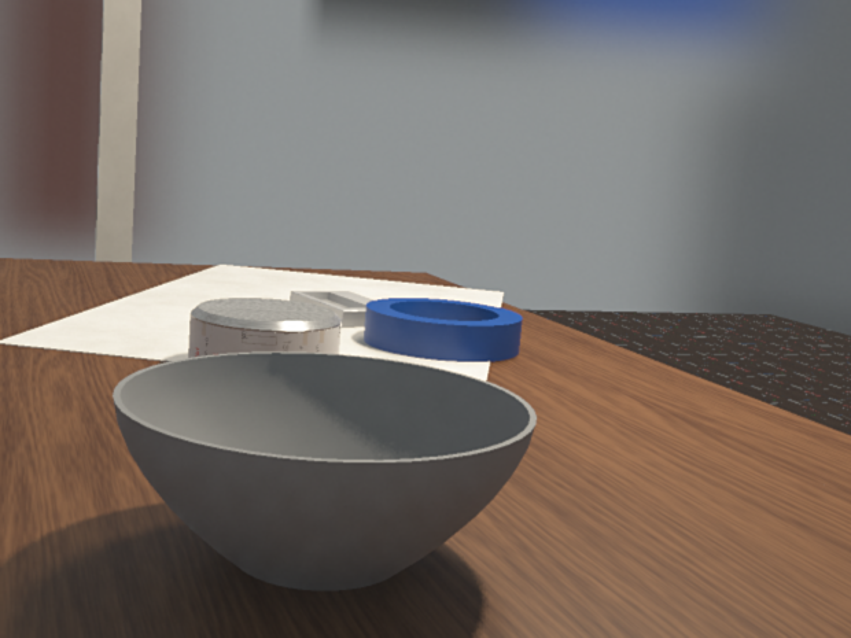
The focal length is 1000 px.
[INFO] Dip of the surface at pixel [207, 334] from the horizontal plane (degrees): 90 degrees
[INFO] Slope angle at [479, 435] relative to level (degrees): 61 degrees
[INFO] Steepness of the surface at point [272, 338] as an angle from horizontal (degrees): 89 degrees
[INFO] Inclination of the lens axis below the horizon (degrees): 10 degrees
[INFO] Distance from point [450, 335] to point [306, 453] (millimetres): 276 millimetres
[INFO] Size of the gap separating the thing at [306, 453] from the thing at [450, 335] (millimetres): 252 millimetres
